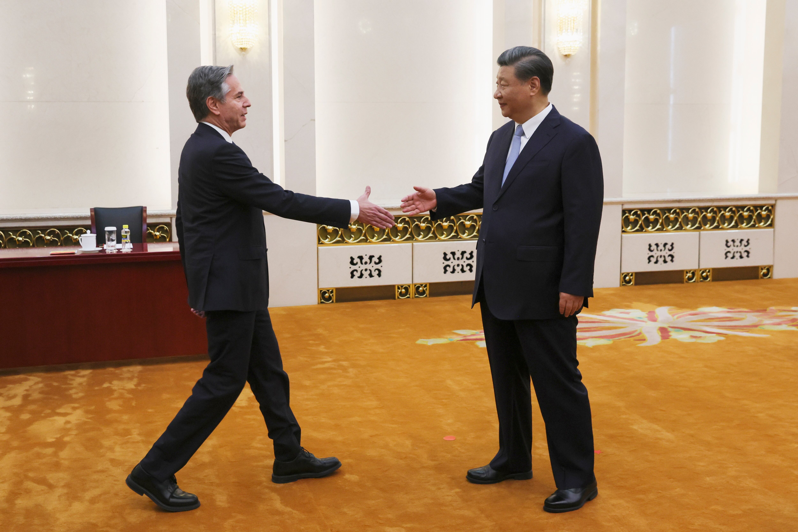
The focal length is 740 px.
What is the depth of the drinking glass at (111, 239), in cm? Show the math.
Endpoints: (110, 226), (110, 253)
Physical size ≈ 17.7 cm
Size in pixels = 253 - 226 = 27 px
Distance = focal length · physical size / size in pixels = 740 · 17.7 / 27 = 485.1 cm
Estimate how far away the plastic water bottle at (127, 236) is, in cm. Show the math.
Endpoints: (127, 224), (127, 252)
Physical size ≈ 18.5 cm
Size in pixels = 252 - 224 = 28 px
Distance = focal length · physical size / size in pixels = 740 · 18.5 / 28 = 488.9 cm
